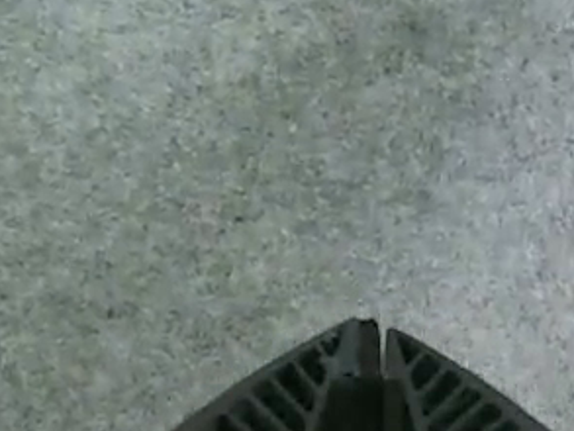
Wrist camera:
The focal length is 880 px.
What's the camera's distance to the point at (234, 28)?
From the lens, the point at (234, 28) is about 34.3 cm away.
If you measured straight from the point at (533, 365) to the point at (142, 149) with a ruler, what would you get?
Going straight from the point at (533, 365) to the point at (142, 149) covers 17.7 cm.
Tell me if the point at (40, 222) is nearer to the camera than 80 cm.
yes
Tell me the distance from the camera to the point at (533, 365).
The scene depth at the point at (533, 365) is 35.5 cm.
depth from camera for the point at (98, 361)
From where the picture was taken, the point at (98, 361) is about 32.2 cm away.
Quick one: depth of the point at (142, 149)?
Along the camera's viewing axis, the point at (142, 149) is 33.2 cm out.
